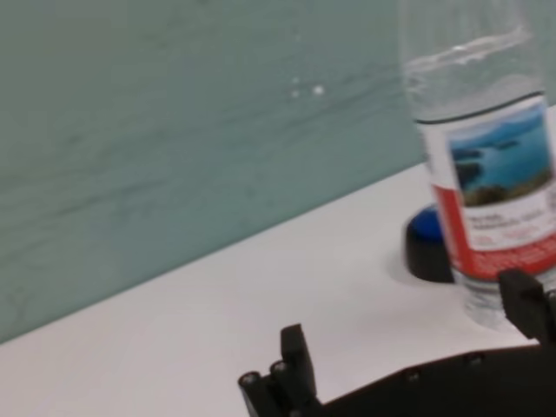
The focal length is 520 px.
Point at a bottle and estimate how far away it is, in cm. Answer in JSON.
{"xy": [491, 173], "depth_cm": 25.2}
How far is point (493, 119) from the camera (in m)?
0.242
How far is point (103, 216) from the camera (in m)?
0.527
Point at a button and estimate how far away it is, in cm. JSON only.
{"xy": [427, 244], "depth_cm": 35.2}
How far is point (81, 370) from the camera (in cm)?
41.7
